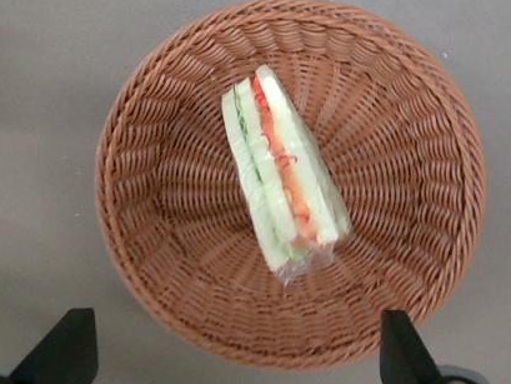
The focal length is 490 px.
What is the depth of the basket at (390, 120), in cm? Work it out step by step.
Real size ≈ 28.8 cm
Edge pixels: (96, 183), (484, 183)
Size in the image = 484 - 96 = 388 px
Depth = focal length × real size / size in the image = 490 × 28.8 / 388 = 36.4 cm
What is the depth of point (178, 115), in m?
0.394
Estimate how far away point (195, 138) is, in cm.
40.0
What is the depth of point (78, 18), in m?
0.390
